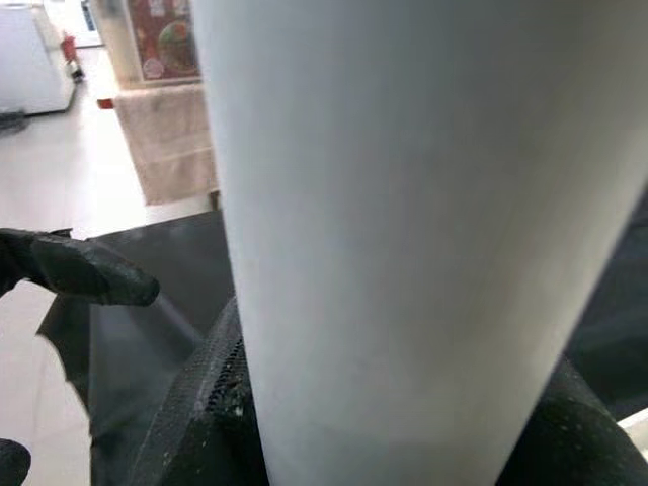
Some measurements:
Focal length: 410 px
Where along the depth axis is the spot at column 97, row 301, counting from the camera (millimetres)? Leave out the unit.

183

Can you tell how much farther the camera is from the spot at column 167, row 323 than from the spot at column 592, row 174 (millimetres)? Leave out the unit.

237

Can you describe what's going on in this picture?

A large, smooth, pale grey object that narrows toward the bottom fills much of the view, with dark gripper parts and black material around it. Behind it on the left are a pale floor, a hanging beige cloth and a box with a red printed panel. A white, boxy object stands farther back.

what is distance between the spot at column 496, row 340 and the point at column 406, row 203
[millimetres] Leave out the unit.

24

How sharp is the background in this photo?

Soft and somewhat blurry.

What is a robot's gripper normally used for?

It is used for grasping and holding objects.

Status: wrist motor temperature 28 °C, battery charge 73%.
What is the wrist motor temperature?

28 °C

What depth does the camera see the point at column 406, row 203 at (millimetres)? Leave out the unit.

45

